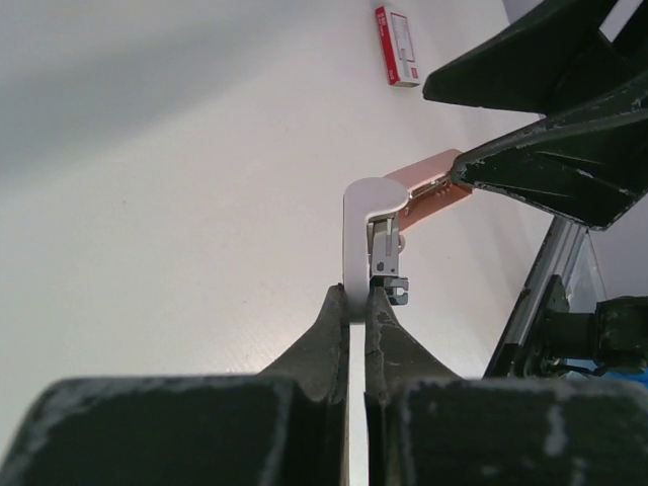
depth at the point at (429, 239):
16.5 in.
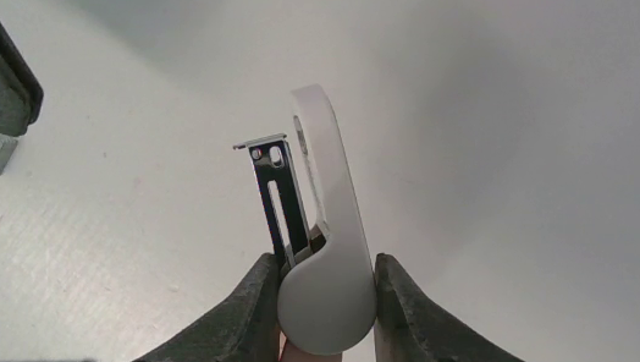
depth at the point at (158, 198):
8.4 in.
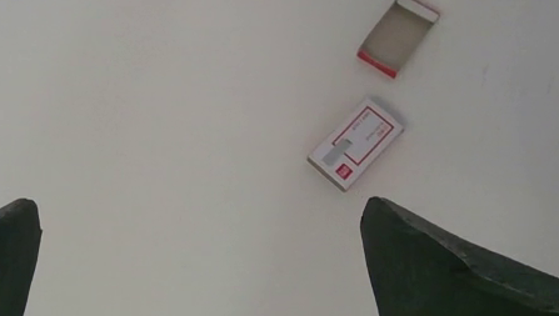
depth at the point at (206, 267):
16.1 in.
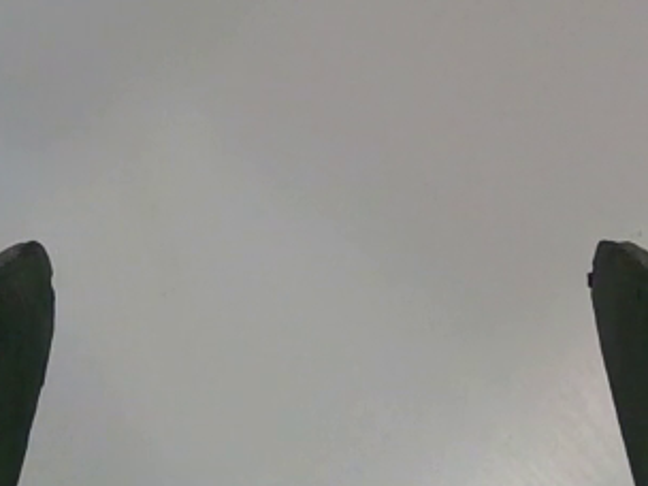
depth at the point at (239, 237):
12.9 in.
